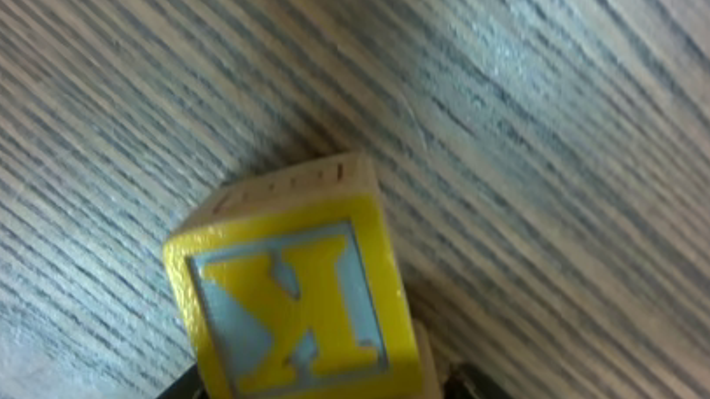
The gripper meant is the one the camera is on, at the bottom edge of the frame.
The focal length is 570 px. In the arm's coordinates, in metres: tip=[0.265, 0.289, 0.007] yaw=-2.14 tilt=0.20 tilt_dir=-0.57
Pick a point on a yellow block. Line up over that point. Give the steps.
Yellow block: pixel (277, 254)
Spot straight below the gripper: (331, 391)
Gap right in the picture ≈ -0.007 m
Gap up in the picture ≈ 0.029 m
Picture right, in the arm's axes = (cos(yaw), sin(yaw)) = (cos(-2.14), sin(-2.14)) = (-0.539, -0.842)
Picture up, in the arm's axes = (-sin(yaw), cos(yaw)) = (0.842, -0.539)
Move = gap right × picture right + gap up × picture up = -0.007 × (-0.539, -0.842) + 0.029 × (0.842, -0.539) = (0.028, -0.010) m
New position = tip + move = (0.265, 0.289) + (0.028, -0.010) = (0.293, 0.279) m
Distance to move = √(0.028² + (-0.010)²) = 0.030 m
Already lined up (within 0.02 m)? 0.030 ≥ 0.02, so no
